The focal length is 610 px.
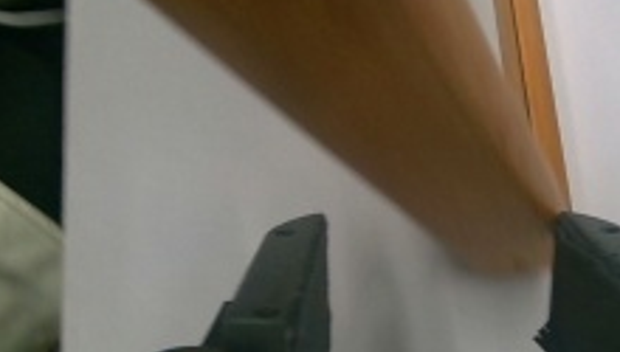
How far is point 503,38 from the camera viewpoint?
0.163 metres

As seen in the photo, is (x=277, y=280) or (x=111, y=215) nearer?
(x=277, y=280)

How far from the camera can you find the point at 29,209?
0.607 feet

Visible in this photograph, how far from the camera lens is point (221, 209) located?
0.150 meters

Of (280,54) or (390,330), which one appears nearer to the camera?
(280,54)

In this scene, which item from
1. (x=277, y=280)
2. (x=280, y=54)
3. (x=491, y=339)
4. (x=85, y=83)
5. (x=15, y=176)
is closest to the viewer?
(x=280, y=54)

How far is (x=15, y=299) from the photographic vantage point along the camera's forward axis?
183 millimetres

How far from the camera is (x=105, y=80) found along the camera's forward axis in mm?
164

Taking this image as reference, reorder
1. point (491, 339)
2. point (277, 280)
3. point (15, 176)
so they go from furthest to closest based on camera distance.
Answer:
point (15, 176)
point (491, 339)
point (277, 280)

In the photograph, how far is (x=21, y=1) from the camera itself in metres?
0.216

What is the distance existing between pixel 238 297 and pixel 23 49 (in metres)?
0.180

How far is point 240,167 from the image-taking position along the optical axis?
0.153 m

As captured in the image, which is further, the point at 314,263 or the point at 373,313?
the point at 373,313

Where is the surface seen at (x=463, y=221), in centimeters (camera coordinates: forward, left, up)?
(9.0, -2.3, -0.7)

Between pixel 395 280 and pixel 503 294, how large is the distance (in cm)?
2.5

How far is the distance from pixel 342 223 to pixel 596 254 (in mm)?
74

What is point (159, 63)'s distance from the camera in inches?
6.52

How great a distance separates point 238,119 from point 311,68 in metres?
0.097

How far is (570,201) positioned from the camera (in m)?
0.146

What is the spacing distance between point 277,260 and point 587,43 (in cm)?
12.0

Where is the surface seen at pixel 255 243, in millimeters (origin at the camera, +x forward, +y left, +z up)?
(145, 12, -16)

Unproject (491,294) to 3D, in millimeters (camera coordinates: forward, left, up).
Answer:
(138, -43, -28)
